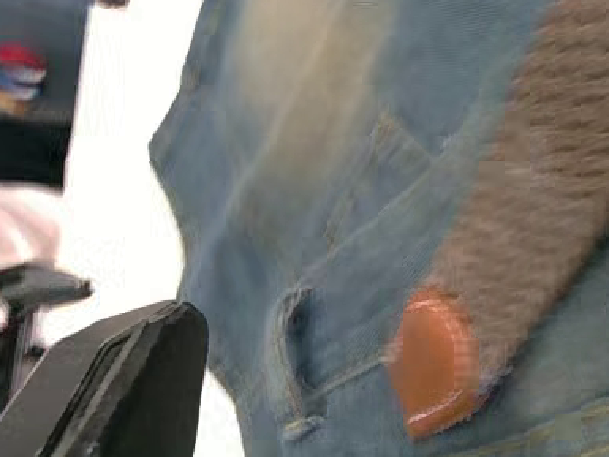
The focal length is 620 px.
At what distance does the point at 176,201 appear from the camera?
16.50 inches

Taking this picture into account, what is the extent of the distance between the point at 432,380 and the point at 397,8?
0.13m

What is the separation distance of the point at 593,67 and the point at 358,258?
0.340ft

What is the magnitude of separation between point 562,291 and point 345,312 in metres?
0.10

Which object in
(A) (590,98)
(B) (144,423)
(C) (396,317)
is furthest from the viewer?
(C) (396,317)

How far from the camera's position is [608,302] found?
4.36 inches

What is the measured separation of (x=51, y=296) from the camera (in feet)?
1.02

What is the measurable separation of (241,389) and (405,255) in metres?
0.13

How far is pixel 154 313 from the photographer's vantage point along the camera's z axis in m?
0.09

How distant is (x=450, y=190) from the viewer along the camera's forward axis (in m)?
0.16

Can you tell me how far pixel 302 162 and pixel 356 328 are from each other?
0.09 meters

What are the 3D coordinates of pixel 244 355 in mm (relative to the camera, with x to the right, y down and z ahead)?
(-26, 57, 281)

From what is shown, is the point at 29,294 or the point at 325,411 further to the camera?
the point at 29,294

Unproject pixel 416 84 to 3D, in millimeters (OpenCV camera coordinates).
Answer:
(37, -47, 203)

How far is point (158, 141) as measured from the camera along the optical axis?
1.517ft

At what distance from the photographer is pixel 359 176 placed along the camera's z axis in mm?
216

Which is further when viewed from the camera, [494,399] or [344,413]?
[344,413]

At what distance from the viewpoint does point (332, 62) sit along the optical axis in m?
0.25

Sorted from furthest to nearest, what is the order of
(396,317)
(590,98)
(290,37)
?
(290,37) > (396,317) > (590,98)

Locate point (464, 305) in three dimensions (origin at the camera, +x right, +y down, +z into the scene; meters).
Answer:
(0.038, 0.018, 0.142)

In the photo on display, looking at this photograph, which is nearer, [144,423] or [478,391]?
[144,423]

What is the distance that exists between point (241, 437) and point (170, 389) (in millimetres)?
197

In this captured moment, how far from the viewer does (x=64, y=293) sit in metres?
0.31
